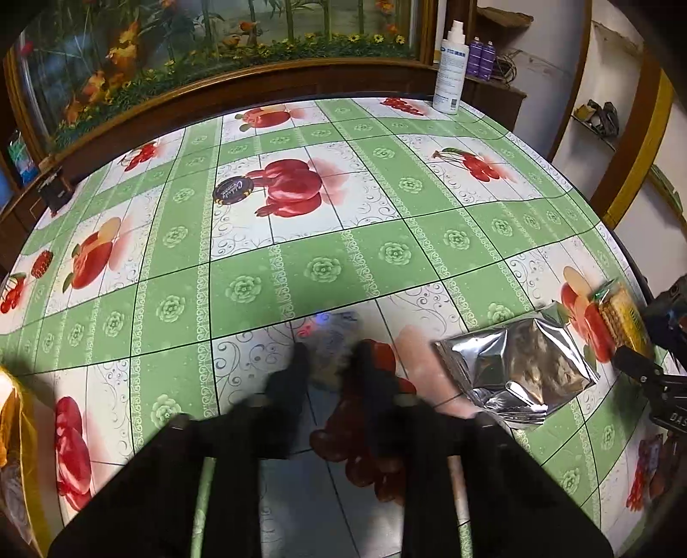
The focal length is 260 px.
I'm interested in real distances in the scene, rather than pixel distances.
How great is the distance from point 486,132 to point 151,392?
486 mm

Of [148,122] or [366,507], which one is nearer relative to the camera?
[366,507]

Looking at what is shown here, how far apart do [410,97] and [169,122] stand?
2.891 ft

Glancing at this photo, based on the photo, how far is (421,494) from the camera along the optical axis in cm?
4.2

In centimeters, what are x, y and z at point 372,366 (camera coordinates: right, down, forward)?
(1.7, 3.5, 10.5)

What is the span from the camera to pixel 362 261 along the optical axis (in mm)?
164

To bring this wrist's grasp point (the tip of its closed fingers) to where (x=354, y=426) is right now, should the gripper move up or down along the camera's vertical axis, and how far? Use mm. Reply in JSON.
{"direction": "down", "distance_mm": 32}

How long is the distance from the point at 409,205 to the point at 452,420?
166 mm

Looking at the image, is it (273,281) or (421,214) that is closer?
(273,281)

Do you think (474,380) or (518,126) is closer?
(474,380)

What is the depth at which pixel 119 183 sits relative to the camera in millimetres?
248

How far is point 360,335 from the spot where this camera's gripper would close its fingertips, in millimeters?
18

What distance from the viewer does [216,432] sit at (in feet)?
0.213

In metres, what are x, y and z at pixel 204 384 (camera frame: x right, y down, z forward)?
(-0.066, 0.053, 0.119)

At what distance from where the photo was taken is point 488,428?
0.201ft

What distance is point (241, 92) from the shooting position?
2.506 ft

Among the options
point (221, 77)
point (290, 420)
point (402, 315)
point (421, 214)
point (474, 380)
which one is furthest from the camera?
point (221, 77)

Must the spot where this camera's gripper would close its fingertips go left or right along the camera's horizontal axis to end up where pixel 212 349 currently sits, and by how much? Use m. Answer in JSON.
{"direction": "left", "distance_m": 0.064}

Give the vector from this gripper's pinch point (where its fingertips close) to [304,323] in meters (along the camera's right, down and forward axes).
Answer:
(-0.014, -0.013, 0.009)

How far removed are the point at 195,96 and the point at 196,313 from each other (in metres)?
0.992

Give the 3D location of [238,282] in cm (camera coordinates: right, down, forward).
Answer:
(-5.7, 0.0, 15.6)

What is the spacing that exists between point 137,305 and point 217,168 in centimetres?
16.1

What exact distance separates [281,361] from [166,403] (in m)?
0.070

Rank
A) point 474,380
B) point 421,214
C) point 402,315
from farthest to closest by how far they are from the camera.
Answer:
point 421,214
point 402,315
point 474,380

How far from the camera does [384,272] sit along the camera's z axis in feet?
0.522

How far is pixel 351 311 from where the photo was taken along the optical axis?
0.472 ft

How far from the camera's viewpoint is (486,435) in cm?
5.8
